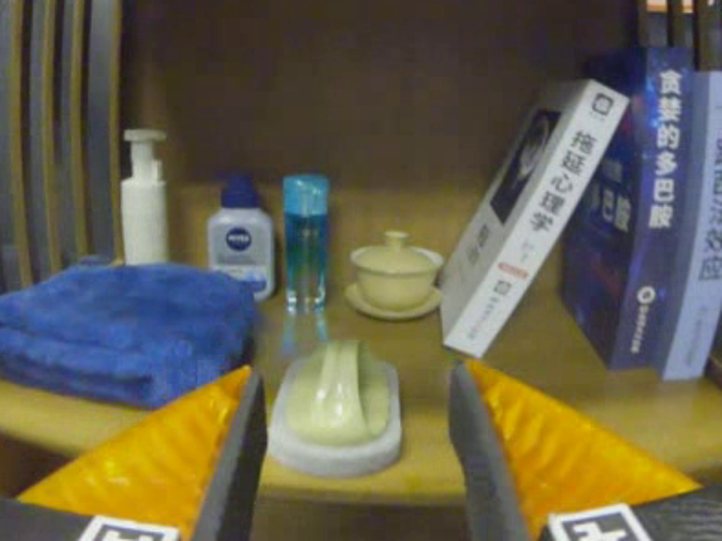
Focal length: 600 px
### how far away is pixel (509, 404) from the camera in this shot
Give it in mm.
Approximately 129 millimeters.

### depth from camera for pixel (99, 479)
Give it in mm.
Approximately 96 millimeters.

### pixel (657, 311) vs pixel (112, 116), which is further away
Pixel (112, 116).

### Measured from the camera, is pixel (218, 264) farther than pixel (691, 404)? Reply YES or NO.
YES.

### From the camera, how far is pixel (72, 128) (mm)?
Approximately 485 millimeters.

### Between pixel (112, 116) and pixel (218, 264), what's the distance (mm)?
Approximately 206 millimeters.

